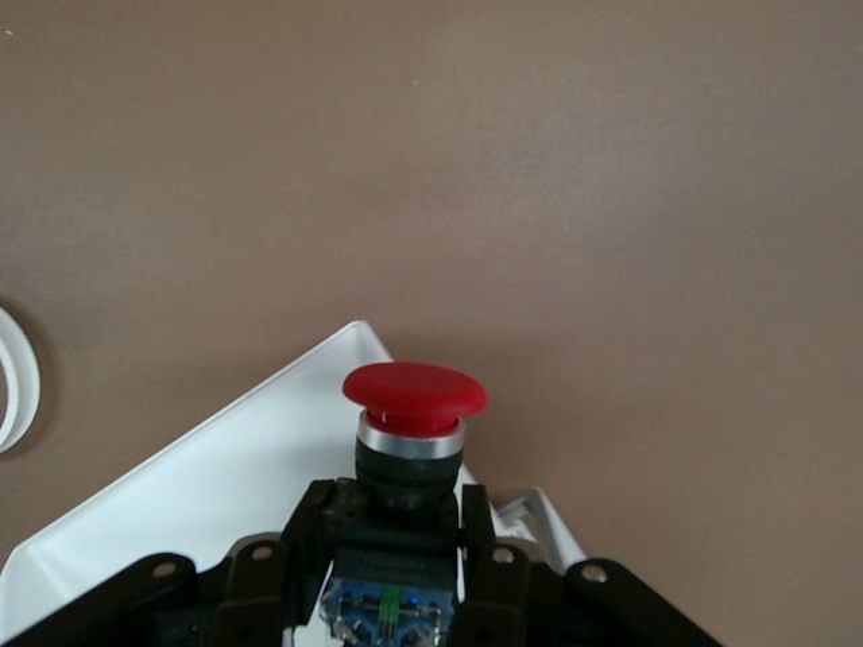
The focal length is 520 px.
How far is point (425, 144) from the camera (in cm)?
40.8
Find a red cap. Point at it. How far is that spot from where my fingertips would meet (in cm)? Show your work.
Where the fingertips would meet: pixel (400, 515), depth ≈ 16.4 cm
Red cap: pixel (418, 401), depth ≈ 13.4 cm
Ahead = object depth - fingertip depth = 13.4 - 16.4 = -3.0 cm
Right of the fingertips ≈ 0.7 cm
Down from the fingertips ≈ -4.0 cm
Straight-line distance = sqrt(ahead^2 + right^2 + down^2) = sqrt((-3.0)^2 + 0.7^2 + (-4.0)^2) = 5.0 cm
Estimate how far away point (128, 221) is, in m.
0.433
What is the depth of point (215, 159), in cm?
42.2
